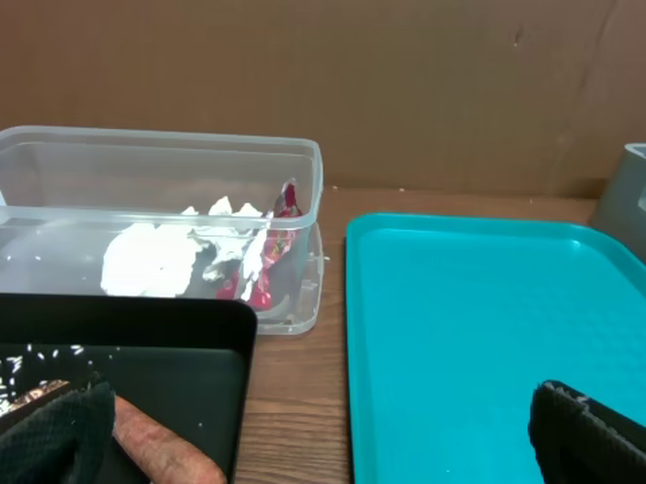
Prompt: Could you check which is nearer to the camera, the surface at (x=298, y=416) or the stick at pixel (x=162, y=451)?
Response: stick at pixel (x=162, y=451)

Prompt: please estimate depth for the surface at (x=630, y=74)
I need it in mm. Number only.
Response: 533

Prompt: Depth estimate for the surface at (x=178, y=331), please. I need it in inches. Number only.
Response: 12.6

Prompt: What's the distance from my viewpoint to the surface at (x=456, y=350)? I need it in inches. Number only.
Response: 13.5

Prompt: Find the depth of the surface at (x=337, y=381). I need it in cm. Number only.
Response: 31.1

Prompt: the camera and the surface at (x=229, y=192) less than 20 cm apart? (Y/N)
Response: N.

